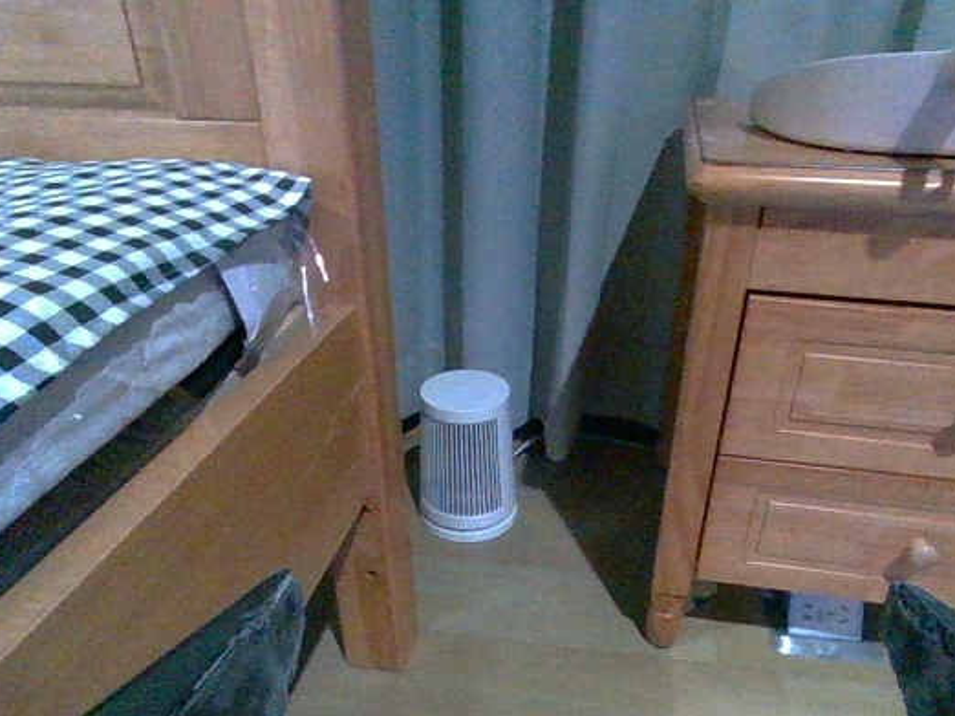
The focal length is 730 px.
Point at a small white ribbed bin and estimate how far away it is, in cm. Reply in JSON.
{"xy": [467, 455], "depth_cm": 87.7}
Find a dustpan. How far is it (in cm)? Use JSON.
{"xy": [912, 103], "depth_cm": 49.6}
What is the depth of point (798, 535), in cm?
65.6
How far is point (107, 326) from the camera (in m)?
0.295
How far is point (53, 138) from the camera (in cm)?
48.4
